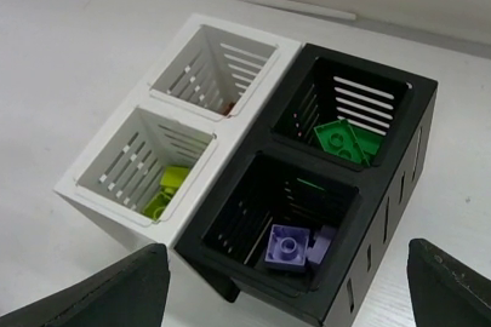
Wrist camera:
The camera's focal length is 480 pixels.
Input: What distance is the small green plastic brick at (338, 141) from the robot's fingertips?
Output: 26.4 cm.
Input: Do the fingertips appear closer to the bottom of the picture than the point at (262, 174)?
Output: Yes.
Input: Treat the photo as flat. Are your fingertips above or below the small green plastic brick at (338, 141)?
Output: Below.
